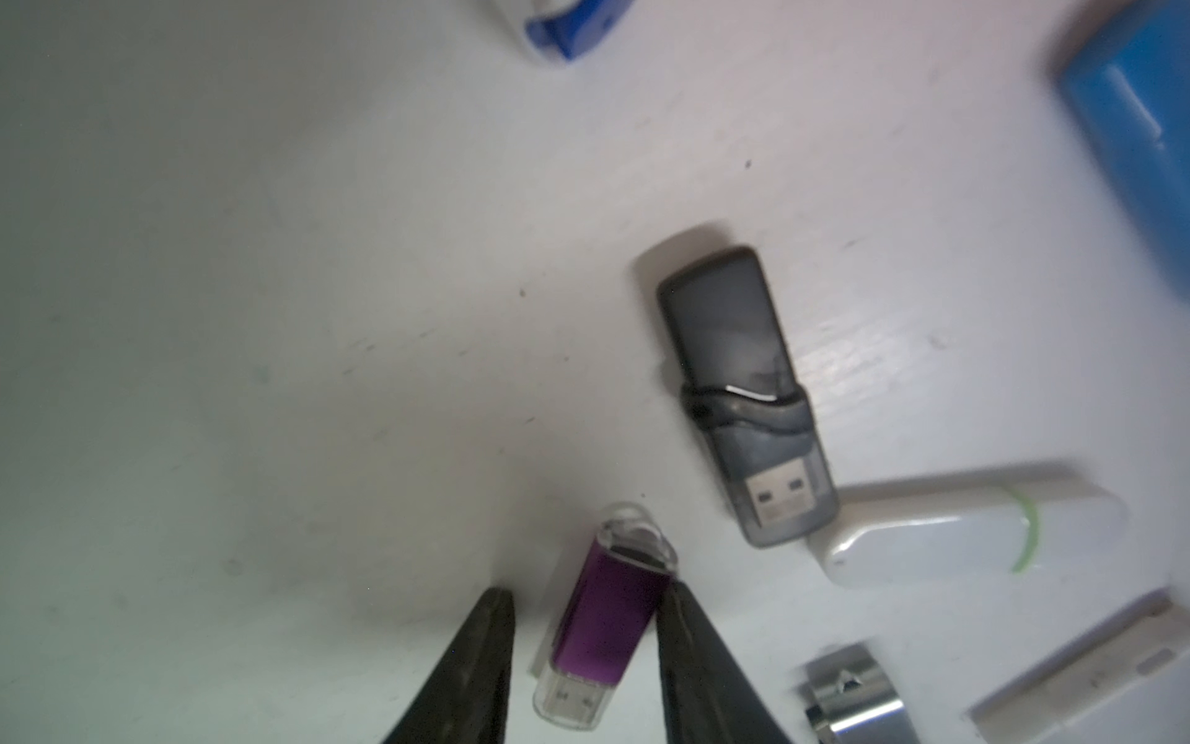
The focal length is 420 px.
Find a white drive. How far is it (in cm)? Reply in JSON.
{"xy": [967, 536], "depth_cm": 8.3}
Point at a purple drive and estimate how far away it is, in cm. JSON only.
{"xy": [605, 619], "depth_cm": 8.7}
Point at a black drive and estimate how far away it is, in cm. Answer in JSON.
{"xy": [739, 387], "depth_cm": 7.1}
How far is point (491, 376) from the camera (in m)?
0.077
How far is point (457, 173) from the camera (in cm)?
6.7
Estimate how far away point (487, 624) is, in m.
0.079
